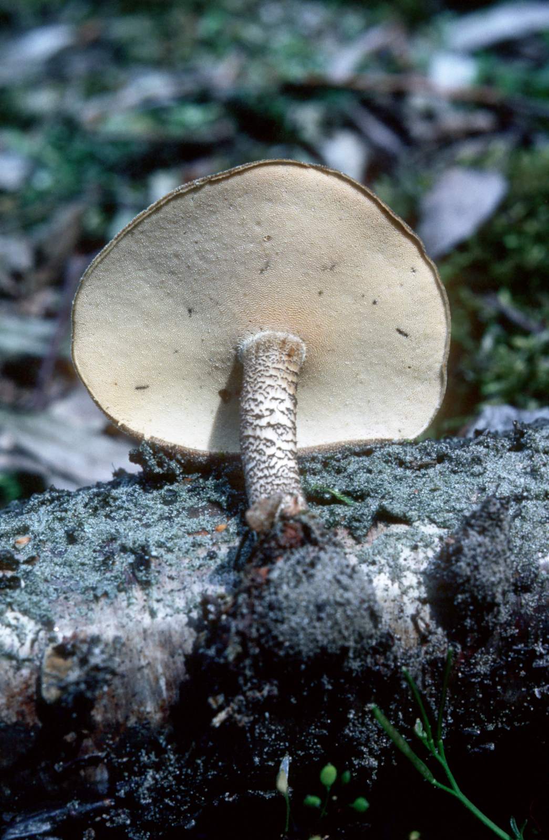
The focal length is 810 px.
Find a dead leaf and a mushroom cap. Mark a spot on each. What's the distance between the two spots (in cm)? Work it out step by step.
Dead leaf: at (458, 207), depth ≈ 23.3 cm
Mushroom cap: at (251, 289), depth ≈ 13.1 cm
Difference in the image plane ≈ 6.9 cm
Depth difference = 23.3 - 13.1 = 10.2 cm
Distance = sqrt(difference in the image plane^2 + depth difference^2) = sqrt(6.9^2 + 10.2^2) = 12.3 cm
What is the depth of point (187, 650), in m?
0.11
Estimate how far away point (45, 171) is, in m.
0.30
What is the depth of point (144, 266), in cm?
12.6
